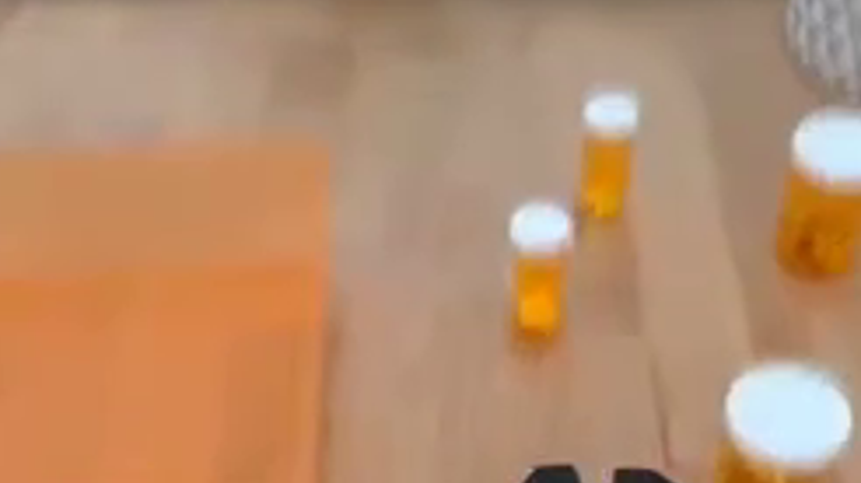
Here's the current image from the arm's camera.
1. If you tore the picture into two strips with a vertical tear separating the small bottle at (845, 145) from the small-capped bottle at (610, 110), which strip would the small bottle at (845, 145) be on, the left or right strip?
right
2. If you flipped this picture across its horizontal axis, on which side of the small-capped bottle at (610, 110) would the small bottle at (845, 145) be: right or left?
right
